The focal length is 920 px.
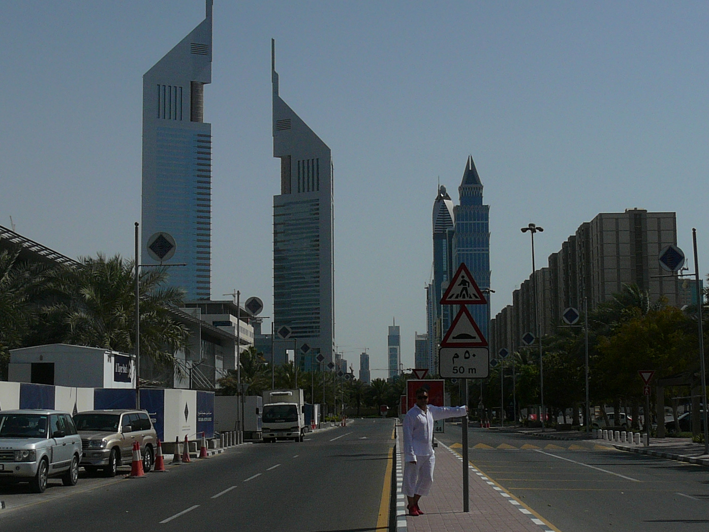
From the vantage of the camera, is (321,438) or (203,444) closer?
(203,444)

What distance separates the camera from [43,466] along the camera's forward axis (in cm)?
1984

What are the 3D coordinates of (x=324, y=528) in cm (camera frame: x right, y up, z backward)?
(-44, -384, -1355)

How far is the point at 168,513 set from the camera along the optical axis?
15755mm

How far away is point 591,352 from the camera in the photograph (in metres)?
64.3

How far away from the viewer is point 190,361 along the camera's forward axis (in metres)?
73.6

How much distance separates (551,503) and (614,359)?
3853 cm

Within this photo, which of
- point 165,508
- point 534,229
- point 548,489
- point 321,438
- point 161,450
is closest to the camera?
point 165,508

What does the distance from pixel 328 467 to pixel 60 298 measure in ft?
72.4

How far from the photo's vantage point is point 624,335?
53010mm

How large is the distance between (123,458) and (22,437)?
550cm

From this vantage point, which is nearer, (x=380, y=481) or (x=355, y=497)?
(x=355, y=497)

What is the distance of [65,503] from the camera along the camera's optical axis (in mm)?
17786

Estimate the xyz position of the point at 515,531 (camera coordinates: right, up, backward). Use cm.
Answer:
(207, -342, -1191)

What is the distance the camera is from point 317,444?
47903mm

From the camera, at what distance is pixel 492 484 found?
1976cm

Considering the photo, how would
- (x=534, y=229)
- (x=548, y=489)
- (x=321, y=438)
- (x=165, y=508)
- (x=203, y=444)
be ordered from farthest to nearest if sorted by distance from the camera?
(x=534, y=229), (x=321, y=438), (x=203, y=444), (x=548, y=489), (x=165, y=508)

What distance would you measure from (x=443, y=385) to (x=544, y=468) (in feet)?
14.4

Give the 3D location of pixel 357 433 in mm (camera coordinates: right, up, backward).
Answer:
(184, -12128, -66999)

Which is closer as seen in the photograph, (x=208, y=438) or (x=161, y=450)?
(x=161, y=450)

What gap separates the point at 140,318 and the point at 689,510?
1305 inches

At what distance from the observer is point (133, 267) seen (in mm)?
46357

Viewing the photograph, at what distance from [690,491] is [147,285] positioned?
32657 millimetres
